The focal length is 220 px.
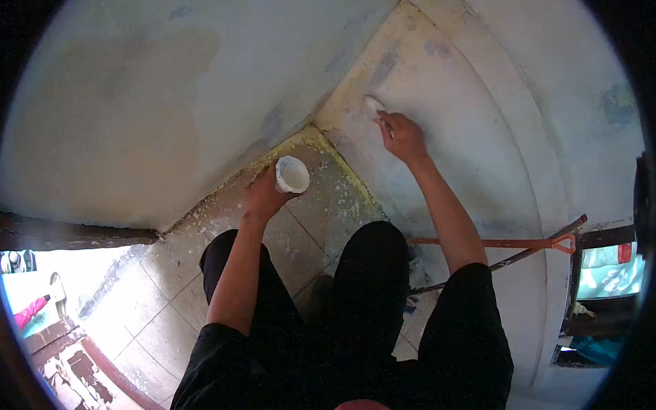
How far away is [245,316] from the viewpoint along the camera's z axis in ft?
1.11

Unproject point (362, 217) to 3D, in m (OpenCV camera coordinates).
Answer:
(0.149, 0.055, 0.927)

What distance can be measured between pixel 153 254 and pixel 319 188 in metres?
0.72

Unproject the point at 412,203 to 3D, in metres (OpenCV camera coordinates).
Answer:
(0.323, -0.004, 0.775)

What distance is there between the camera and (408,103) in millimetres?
483

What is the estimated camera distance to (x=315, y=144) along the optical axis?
889 millimetres

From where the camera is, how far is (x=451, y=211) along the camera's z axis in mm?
381

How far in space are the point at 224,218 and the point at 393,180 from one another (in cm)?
63.8

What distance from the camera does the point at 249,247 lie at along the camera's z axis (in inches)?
16.13

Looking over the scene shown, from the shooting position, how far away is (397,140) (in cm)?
43.7

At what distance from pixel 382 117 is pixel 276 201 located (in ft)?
1.03

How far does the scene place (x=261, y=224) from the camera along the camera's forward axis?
1.468 feet

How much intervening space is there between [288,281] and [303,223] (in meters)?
0.23

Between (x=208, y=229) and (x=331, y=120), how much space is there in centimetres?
61.8

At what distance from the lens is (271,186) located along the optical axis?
488mm

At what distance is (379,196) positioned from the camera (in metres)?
0.90

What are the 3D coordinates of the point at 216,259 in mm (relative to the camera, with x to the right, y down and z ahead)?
(-268, 131, 458)

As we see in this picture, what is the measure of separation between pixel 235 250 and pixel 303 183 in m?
0.22
